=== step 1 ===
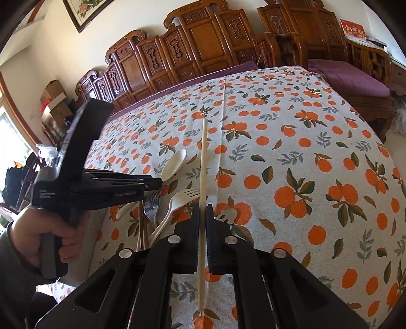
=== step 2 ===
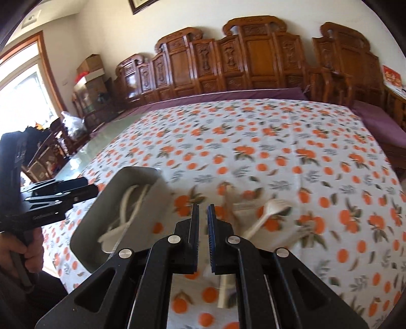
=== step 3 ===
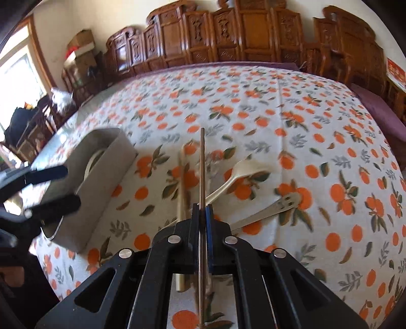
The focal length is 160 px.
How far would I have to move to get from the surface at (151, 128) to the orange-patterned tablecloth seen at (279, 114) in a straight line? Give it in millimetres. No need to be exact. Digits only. 250
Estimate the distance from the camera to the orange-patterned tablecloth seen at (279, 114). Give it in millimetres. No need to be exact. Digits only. 249
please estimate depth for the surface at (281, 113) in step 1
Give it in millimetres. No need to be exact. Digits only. 252
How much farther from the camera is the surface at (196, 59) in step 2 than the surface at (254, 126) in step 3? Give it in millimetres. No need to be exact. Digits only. 867
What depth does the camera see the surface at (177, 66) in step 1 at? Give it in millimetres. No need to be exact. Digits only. 1027
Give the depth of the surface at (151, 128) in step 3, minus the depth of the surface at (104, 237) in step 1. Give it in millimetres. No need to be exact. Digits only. 78
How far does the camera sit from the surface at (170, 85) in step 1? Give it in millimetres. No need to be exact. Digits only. 1141
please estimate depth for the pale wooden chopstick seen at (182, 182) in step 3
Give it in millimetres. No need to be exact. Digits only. 194
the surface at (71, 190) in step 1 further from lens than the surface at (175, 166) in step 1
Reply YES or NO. NO
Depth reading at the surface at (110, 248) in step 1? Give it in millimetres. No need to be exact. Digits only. 197
